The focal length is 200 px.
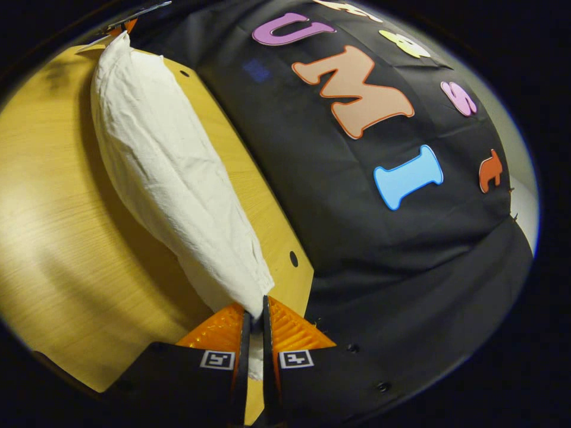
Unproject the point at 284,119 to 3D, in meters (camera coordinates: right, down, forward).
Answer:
(0.009, -0.357, 0.568)

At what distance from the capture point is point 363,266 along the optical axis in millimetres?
675

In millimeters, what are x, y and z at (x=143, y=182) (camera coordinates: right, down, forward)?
(-80, -22, 85)

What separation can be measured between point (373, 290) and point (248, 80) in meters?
1.076

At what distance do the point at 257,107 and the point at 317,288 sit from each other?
81.0 cm

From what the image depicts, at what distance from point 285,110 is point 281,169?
234 mm

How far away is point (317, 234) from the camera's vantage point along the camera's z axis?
2.190 ft

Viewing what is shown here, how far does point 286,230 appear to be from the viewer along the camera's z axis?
0.615m

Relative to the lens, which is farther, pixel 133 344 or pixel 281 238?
pixel 281 238

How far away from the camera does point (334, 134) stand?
55.4 centimetres

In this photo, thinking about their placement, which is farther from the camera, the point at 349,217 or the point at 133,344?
the point at 349,217

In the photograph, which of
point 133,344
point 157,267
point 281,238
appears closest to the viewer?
point 133,344

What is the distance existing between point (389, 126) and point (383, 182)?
0.220 meters

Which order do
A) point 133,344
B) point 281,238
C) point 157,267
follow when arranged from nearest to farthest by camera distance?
point 133,344
point 157,267
point 281,238

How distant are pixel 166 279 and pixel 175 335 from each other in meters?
0.069

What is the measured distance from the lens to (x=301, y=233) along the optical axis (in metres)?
0.686

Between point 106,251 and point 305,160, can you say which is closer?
point 106,251

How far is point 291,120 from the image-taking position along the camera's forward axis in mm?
565

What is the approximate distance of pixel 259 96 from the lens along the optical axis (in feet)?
1.807

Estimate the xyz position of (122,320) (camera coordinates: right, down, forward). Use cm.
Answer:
(-13.1, 10.2, 9.0)

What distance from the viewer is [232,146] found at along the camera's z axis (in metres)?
0.514

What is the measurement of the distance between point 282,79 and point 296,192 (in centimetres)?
46.7

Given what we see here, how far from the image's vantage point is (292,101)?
0.539m
